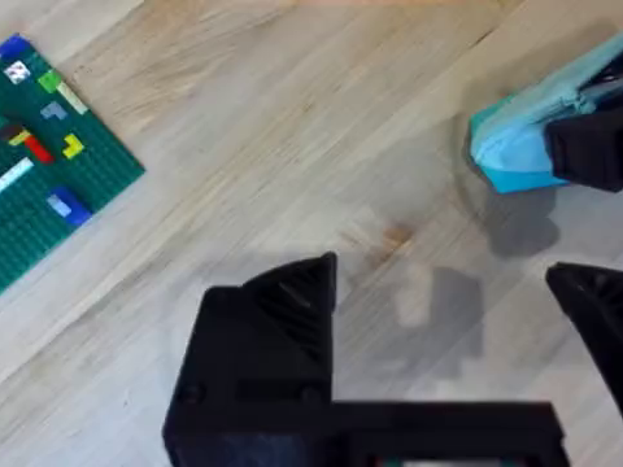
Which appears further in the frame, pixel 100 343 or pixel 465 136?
pixel 465 136

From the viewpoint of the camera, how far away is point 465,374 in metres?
0.39

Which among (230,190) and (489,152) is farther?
(230,190)

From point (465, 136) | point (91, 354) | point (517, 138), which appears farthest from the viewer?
point (465, 136)

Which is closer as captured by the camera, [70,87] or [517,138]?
[517,138]

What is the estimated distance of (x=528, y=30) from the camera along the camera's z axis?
17.27 inches

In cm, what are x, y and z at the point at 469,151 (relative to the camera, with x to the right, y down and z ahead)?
(14.2, -7.4, 42.0)

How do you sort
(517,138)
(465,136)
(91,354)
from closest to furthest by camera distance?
1. (517,138)
2. (91,354)
3. (465,136)

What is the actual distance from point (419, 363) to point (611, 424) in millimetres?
170

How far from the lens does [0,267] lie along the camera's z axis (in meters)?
0.40

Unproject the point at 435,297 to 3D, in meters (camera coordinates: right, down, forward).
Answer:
(0.107, 0.055, 0.399)

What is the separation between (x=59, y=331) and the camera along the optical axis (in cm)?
39.6

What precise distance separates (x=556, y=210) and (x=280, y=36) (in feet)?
0.96

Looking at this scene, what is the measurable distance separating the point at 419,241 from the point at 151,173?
24.0 centimetres

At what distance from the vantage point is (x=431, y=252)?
1.330 ft

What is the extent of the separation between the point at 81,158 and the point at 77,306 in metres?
0.12

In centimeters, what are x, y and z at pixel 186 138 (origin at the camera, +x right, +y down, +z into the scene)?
(-10.9, -8.3, 42.2)

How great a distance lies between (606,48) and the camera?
0.34 metres

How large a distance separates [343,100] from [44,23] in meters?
0.28

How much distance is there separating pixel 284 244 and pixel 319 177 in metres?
0.07

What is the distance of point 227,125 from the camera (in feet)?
1.39

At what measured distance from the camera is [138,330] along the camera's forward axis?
1.299 ft

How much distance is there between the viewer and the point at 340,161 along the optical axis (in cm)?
41.8
